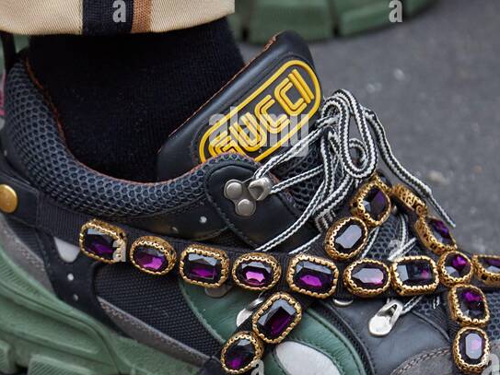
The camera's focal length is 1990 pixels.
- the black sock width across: 8.2 cm
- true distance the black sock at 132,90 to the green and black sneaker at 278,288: 10.5 cm
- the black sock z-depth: 85.0 cm
